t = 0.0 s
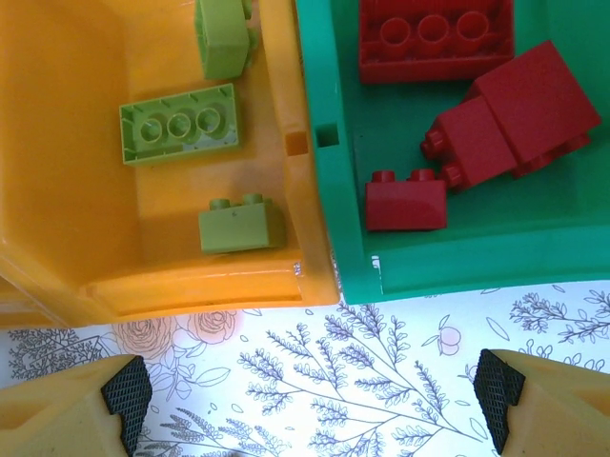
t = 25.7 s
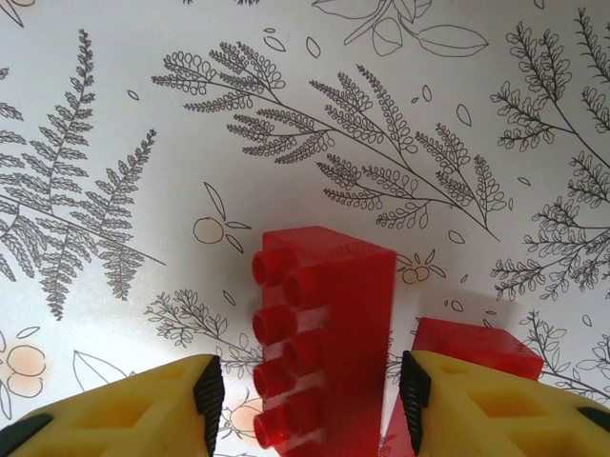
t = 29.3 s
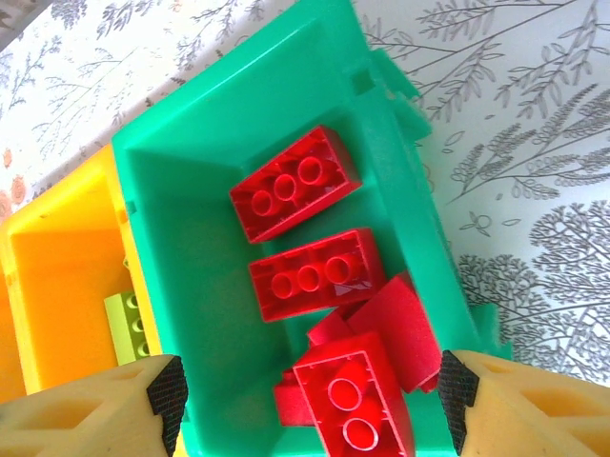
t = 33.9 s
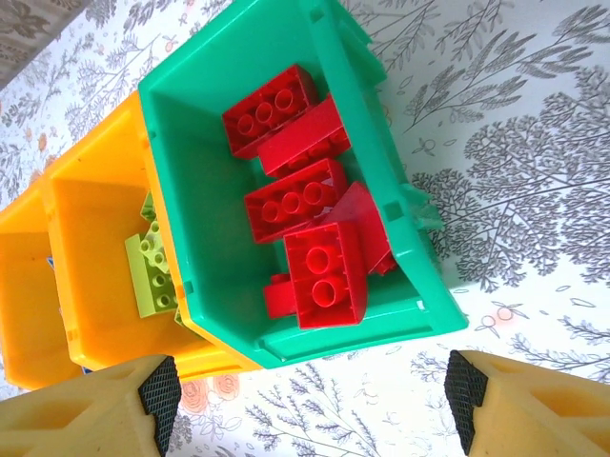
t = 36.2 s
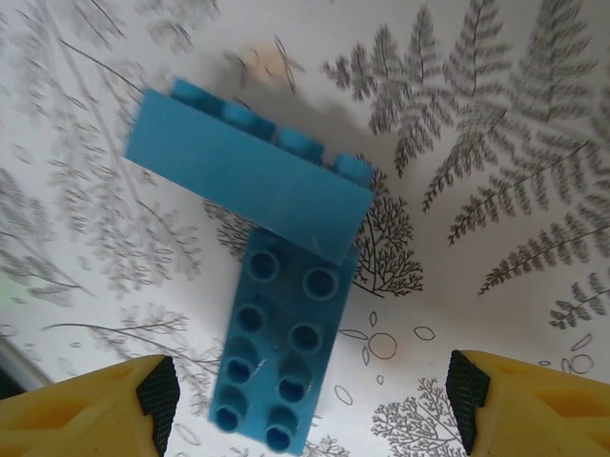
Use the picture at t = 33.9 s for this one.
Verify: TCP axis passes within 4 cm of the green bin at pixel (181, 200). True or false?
false

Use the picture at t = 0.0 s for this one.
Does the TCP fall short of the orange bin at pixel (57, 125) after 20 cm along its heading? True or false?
false

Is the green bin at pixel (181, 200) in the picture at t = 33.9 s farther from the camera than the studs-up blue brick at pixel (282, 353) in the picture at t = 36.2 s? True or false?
true

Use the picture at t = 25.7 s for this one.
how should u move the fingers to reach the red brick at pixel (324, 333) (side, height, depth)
0.2 cm to the right, 1.6 cm up and 0.5 cm back

